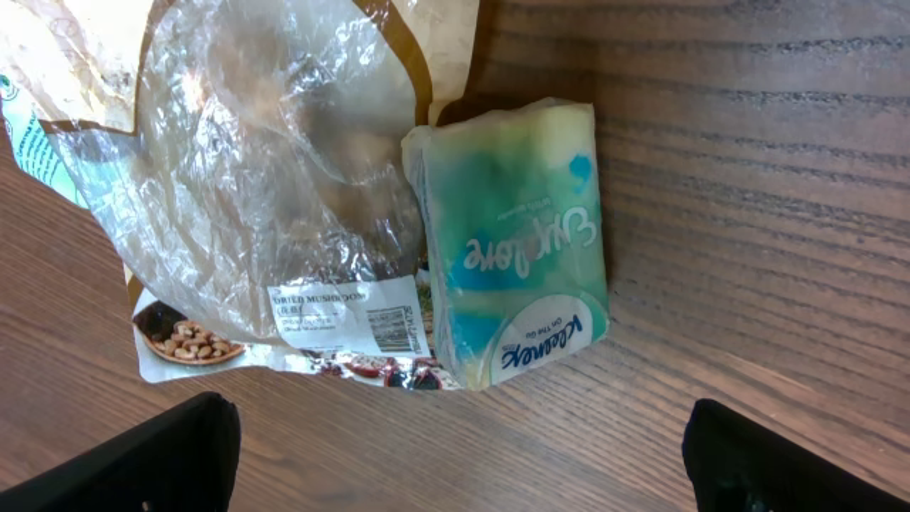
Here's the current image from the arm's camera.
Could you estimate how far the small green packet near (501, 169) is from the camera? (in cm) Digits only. 11.7
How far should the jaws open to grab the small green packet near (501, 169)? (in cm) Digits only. 4.9
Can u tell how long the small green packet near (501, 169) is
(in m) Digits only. 0.072
